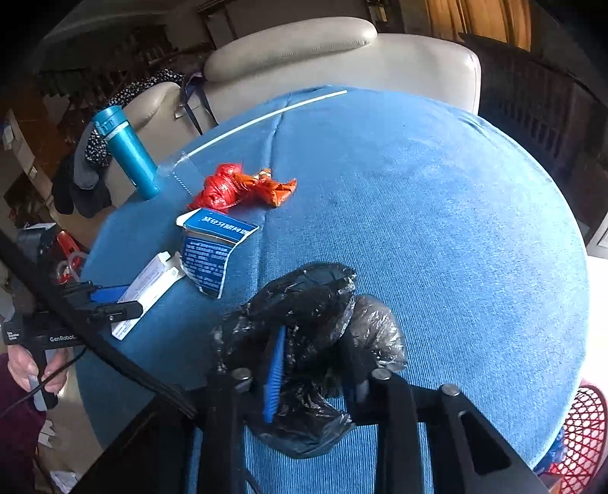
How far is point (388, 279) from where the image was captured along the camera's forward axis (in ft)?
0.560

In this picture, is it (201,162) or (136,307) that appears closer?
(136,307)

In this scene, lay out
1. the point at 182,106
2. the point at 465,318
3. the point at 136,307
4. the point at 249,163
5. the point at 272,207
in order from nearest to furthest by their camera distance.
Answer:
1. the point at 465,318
2. the point at 136,307
3. the point at 272,207
4. the point at 249,163
5. the point at 182,106

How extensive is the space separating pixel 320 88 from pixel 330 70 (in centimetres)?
7.0

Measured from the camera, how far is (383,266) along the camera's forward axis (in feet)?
0.585

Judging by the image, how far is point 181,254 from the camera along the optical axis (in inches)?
8.39

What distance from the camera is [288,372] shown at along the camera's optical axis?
10.3 cm

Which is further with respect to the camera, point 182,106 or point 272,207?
point 182,106

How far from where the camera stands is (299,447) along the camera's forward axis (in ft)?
0.278

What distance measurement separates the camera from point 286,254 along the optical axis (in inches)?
8.18

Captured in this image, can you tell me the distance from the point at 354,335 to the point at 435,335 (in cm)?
7.3

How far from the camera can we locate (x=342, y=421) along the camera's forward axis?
0.284ft

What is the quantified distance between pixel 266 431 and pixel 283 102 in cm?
69.4

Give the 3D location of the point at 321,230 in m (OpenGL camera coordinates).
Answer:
(0.012, 0.035, -0.215)

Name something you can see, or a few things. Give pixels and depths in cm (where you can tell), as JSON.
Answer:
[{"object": "red mesh basket", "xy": [585, 437]}, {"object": "crumpled black plastic bag", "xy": [311, 326], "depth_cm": 10.8}]

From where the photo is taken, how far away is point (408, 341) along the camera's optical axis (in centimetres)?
14.1

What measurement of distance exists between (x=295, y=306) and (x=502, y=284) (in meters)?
0.166

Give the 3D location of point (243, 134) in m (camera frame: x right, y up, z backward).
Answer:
(-0.142, 0.290, -0.436)
